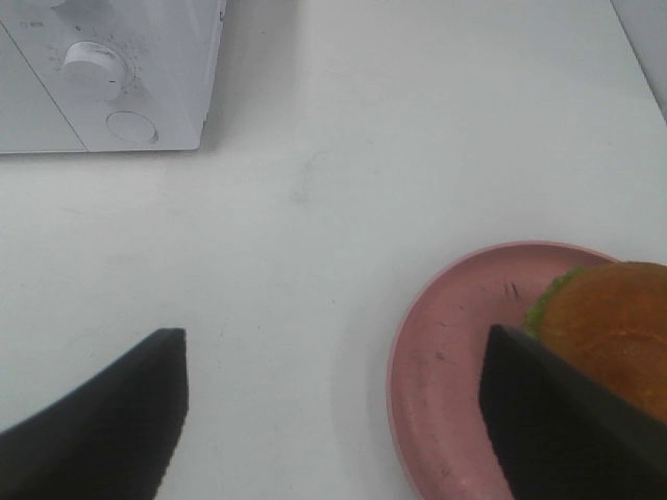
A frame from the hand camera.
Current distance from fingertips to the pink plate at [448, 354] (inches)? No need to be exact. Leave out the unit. 10
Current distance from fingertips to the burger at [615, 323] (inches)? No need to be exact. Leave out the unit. 8
